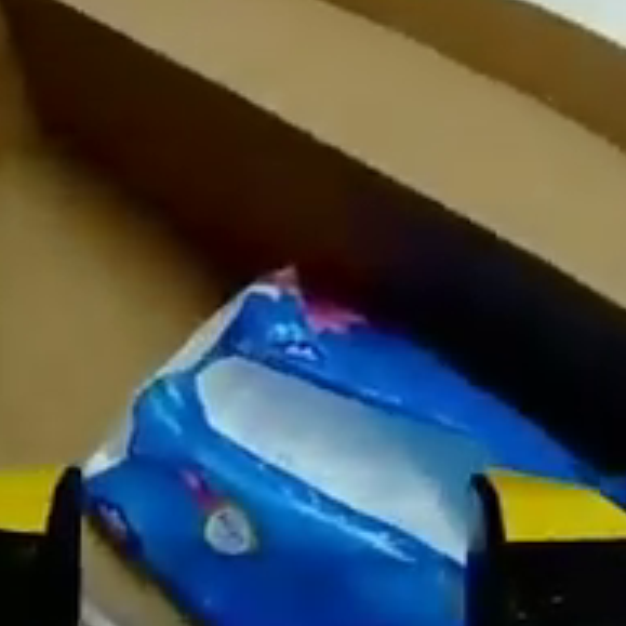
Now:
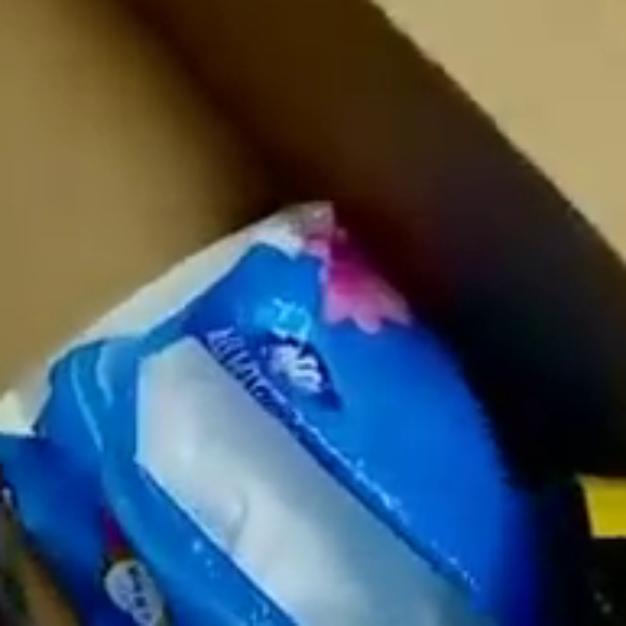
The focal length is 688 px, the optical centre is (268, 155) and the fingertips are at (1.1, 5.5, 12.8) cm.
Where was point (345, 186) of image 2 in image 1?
[303, 253]
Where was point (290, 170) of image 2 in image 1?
[263, 259]
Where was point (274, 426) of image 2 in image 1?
[302, 386]
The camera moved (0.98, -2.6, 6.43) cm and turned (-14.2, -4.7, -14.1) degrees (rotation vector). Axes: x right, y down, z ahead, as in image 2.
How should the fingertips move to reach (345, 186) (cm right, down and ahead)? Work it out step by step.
Same point in image 1: (303, 253)
Lens distortion: small
Without the rotation = (303, 253) rotated by (14.2, 4.7, 14.1) degrees = (355, 96)
Disparity in y = 96 - 186 = -90 px
Pixels from centre = 96 - 155 = -59 px
Depth = (focal length * move down - pixels from centre * move ahead) / disparity = (688 * (-2.6) - (-59) * 6.43) / (-90) = (-1788.8 - (-379.37)) / (-90) = -1409.43 / (-90) = 15.7 cm
Right of the camera = (x - centre x) * depth / focal length = (345 - 268) * 15.7 / 688 = 1.8 cm
Down from the camera = (y - centre y) * depth / focal length = (186 - 155) * 15.7 / 688 = 0.7 cm
From the fingertips = (right, down, depth) - fingertips = (1.8, 0.7, 15.7) - (1.1, 5.5, 12.8) = (0.7, -4.8, 2.9) cm
Between the fingers? no
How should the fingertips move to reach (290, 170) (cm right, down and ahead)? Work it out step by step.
Same point in image 1: (263, 259)
Lens distortion: small
Without the rotation = (263, 259) rotated by (14.2, 4.7, 14.1) degrees = (315, 92)
Disparity in y = 92 - 170 = -78 px
Pixels from centre = 92 - 155 = -63 px
Depth = (focal length * move down - pixels from centre * move ahead) / disparity = (688 * (-2.6) - (-63) * 6.43) / (-78) = (-1788.8 - (-405.09)) / (-78) = -1383.71 / (-78) = 17.7 cm
Right of the camera = (x - centre x) * depth / focal length = (290 - 268) * 17.7 / 688 = 0.6 cm
Down from the camera = (y - centre y) * depth / focal length = (170 - 155) * 17.7 / 688 = 0.4 cm
From the fingertips = (right, down, depth) - fingertips = (0.6, 0.4, 17.7) - (1.1, 5.5, 12.8) = (-0.5, -5.1, 4.9) cm
Between the fingers? no
